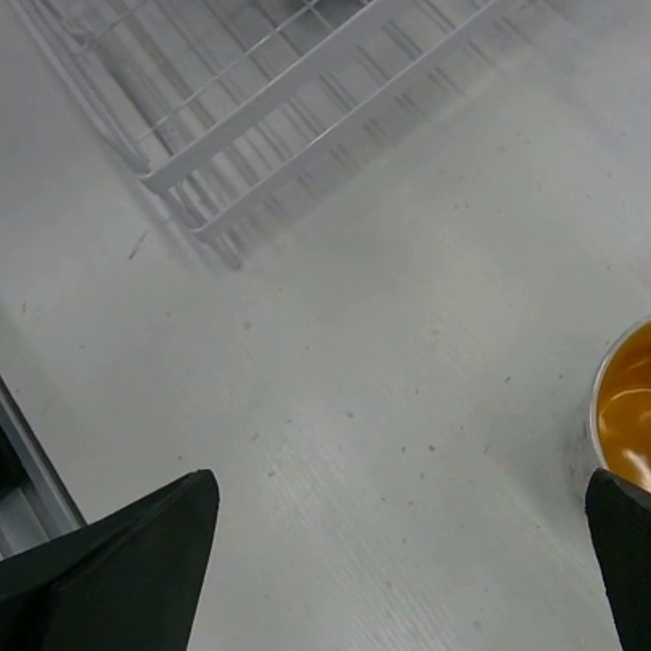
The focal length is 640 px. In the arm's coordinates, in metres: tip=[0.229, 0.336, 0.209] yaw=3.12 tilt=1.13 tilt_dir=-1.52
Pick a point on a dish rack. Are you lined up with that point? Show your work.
Dish rack: pixel (203, 103)
Going straight down, the gripper lands at: (462, 516)
Error right in the image ~ -0.165 m
Error up in the image ~ 0.274 m
Image right, in the arm's axes = (cos(yaw), sin(yaw)) = (cos(3.12), sin(3.12)) = (-1.000, 0.022)
Image up, in the arm's axes = (-sin(yaw), cos(yaw)) = (-0.022, -1.000)
Move = error right * image right + error up * image up = -0.165 * (-1.000, 0.022) + 0.274 * (-0.022, -1.000) = (0.159, -0.278) m
New position = tip + move = (0.229, 0.336) + (0.159, -0.278) = (0.388, 0.058) m
Distance to move = sqrt(0.159**2 + (-0.278)**2) = 0.320 m
Lined up (within 0.02 m)? 0.320 >= 0.02, so no
